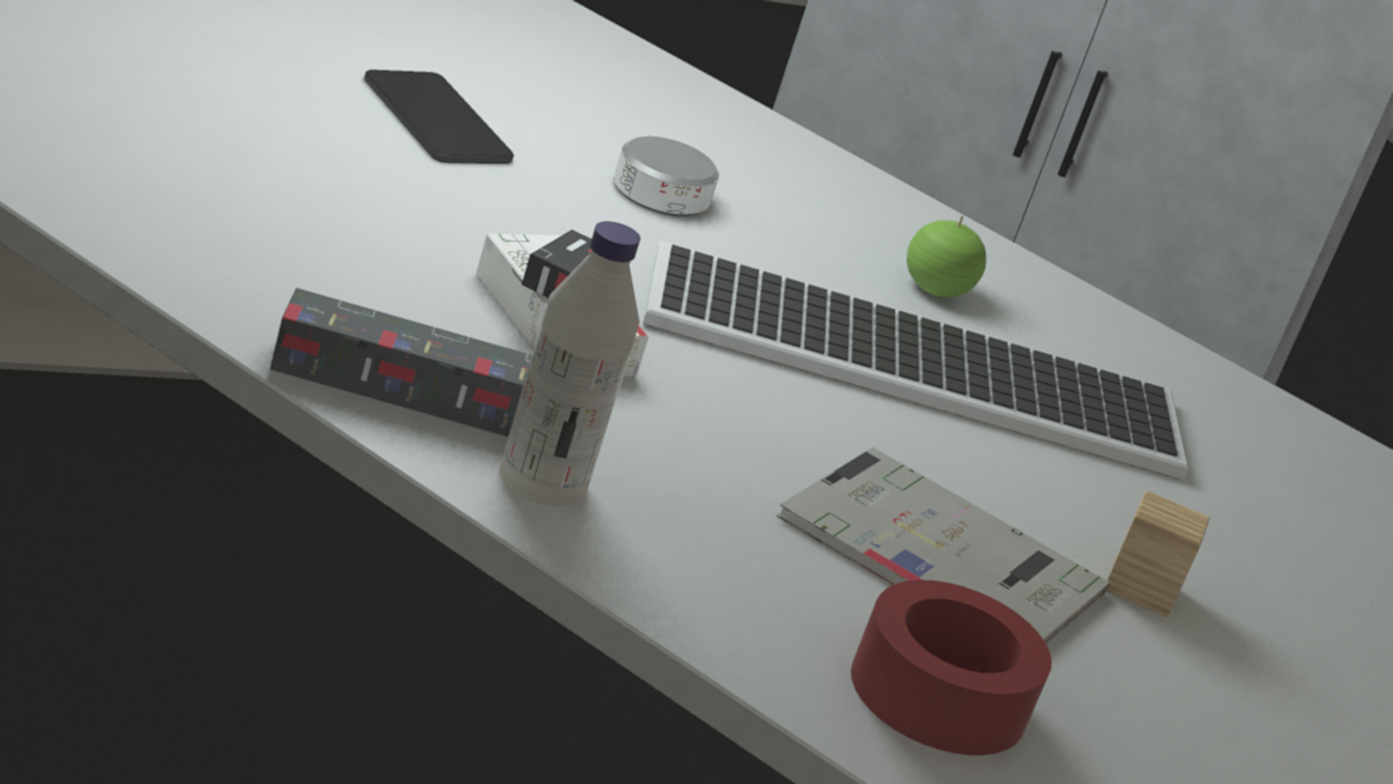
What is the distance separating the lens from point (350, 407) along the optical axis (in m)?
1.68

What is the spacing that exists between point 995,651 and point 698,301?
450 mm

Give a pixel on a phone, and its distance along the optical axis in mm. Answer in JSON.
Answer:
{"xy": [439, 117], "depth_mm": 2108}

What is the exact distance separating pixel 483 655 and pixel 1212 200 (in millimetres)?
1022

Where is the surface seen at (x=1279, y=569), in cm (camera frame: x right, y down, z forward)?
(43.0, 13.1, 185.6)

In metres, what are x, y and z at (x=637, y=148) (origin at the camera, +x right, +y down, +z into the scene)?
(-0.050, -0.203, 2.101)

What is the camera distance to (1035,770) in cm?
154.0

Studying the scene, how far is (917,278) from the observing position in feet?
6.84

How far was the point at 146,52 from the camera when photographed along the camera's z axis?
6.807ft

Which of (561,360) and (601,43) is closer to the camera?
(561,360)

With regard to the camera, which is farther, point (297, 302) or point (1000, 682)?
point (297, 302)

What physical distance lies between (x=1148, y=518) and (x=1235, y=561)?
0.15 metres

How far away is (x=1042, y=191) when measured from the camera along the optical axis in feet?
10.14

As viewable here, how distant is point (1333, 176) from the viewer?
2944 millimetres

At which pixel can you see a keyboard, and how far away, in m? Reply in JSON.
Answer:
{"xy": [914, 359], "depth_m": 1.947}

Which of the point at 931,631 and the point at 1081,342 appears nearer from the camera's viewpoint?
the point at 931,631

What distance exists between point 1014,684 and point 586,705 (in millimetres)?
1398

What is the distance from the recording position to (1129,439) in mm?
1934

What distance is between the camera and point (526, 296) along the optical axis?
6.006 feet
